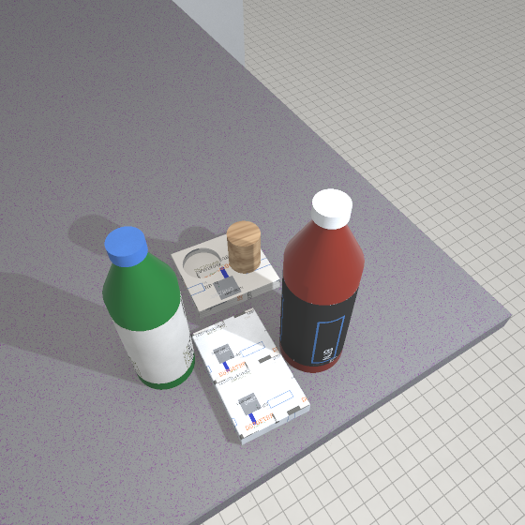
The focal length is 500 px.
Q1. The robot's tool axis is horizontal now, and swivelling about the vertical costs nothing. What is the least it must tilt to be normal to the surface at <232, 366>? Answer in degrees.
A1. Approximately 90°

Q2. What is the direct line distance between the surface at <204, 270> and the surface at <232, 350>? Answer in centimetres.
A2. Approximately 11.9 cm

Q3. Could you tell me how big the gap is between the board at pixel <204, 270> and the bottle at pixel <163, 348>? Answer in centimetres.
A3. Approximately 3.1 cm

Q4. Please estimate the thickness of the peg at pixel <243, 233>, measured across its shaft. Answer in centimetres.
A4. Approximately 3.8 cm

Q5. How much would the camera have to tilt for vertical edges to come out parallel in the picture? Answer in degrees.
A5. Approximately 52°

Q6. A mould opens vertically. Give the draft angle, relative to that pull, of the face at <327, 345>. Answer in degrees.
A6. Approximately 0°

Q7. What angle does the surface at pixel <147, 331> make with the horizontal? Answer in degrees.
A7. Approximately 90°

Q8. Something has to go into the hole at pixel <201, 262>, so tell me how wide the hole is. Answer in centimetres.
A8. Approximately 4.6 cm

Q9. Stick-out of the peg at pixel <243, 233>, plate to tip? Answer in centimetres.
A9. Approximately 5.0 cm

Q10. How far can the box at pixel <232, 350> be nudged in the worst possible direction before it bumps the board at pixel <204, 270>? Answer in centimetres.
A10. Approximately 2.2 cm

